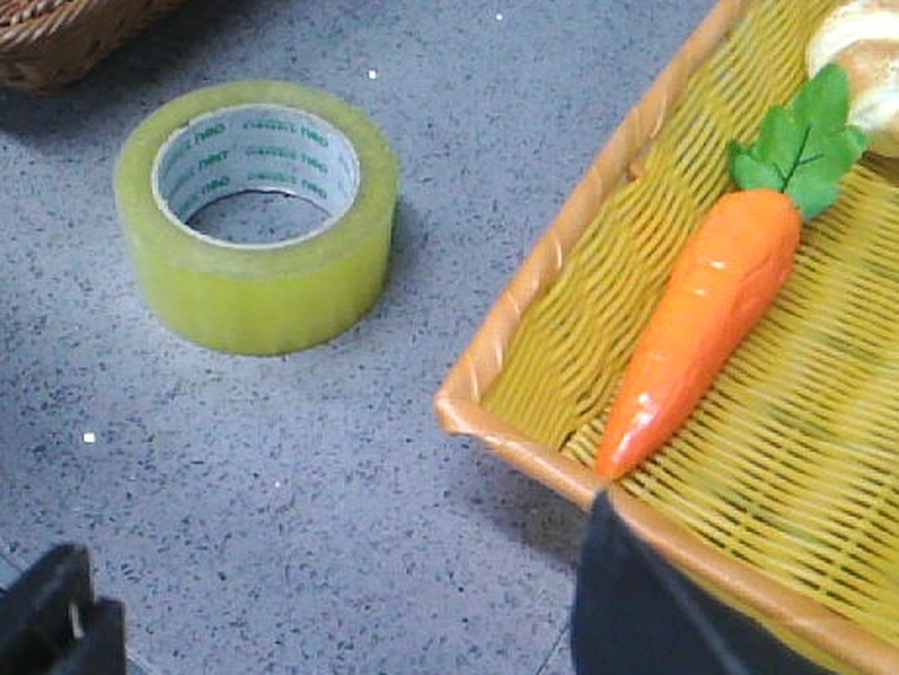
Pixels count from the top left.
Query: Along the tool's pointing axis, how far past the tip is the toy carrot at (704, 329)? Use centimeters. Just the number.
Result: 23.0
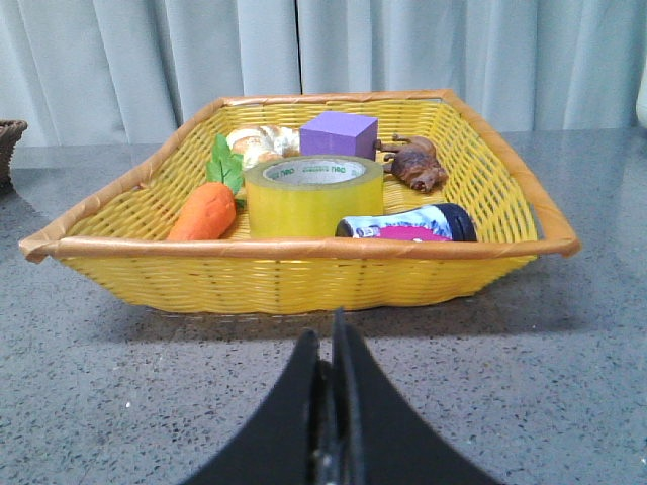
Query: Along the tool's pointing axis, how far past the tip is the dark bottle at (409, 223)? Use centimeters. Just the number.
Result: 18.4
